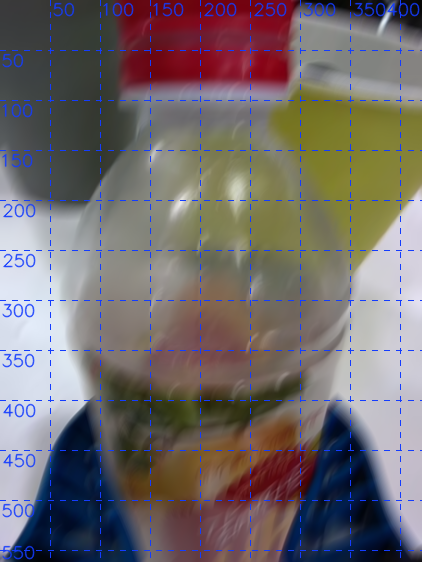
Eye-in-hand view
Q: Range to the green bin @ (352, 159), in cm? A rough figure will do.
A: 17 cm
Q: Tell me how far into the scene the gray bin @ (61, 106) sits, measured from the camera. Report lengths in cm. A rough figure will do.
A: 33 cm
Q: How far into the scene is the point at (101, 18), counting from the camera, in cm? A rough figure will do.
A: 29 cm
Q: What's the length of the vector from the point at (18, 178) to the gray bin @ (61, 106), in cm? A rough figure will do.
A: 12 cm
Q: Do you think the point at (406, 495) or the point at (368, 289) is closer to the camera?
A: The point at (406, 495)
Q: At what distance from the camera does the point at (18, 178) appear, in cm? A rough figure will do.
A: 41 cm
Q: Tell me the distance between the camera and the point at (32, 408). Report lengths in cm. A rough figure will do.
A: 25 cm
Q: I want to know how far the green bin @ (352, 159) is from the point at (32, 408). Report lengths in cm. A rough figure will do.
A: 27 cm
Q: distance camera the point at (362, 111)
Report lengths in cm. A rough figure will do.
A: 15 cm
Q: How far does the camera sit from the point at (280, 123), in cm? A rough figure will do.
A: 16 cm
